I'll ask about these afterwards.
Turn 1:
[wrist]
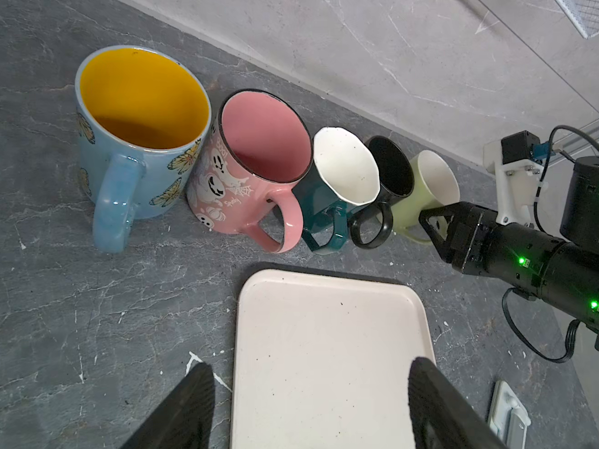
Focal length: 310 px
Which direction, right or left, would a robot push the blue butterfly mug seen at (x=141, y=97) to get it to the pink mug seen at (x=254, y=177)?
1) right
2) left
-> 1
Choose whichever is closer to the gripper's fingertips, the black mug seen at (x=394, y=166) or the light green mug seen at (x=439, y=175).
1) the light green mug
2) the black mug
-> 2
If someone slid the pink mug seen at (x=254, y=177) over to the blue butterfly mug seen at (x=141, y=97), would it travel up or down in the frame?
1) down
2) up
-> 2
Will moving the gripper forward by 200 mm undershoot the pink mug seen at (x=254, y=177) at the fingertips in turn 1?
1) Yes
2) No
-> 2
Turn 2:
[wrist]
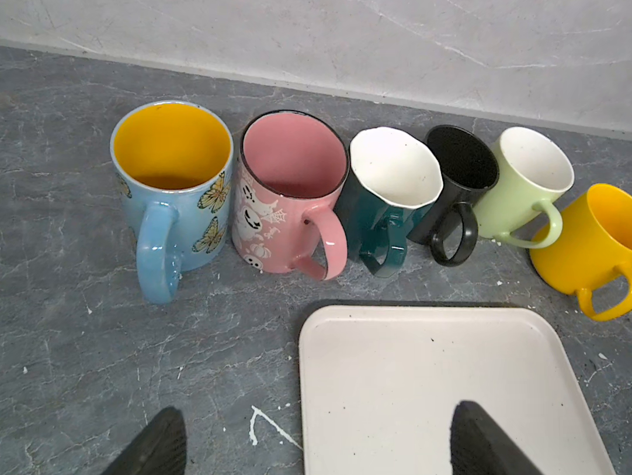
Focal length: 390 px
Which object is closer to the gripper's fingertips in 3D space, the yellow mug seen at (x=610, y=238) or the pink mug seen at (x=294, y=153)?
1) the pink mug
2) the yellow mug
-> 1
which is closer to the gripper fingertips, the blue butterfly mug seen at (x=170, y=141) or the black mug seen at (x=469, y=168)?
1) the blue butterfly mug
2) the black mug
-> 1
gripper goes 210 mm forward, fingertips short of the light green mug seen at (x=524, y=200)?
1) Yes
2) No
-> 1
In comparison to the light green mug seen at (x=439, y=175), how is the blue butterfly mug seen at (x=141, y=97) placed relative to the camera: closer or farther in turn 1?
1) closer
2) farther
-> 1
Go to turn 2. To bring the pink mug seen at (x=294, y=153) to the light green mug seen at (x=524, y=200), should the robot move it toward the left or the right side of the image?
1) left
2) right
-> 2
